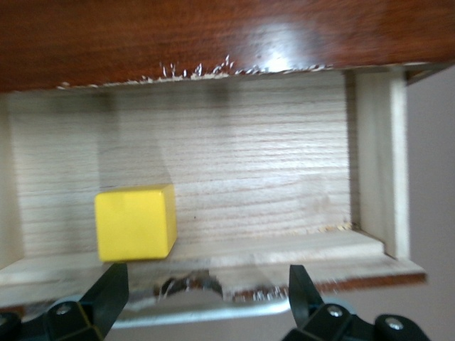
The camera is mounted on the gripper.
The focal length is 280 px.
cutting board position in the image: Not in frame
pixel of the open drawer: x=234, y=178
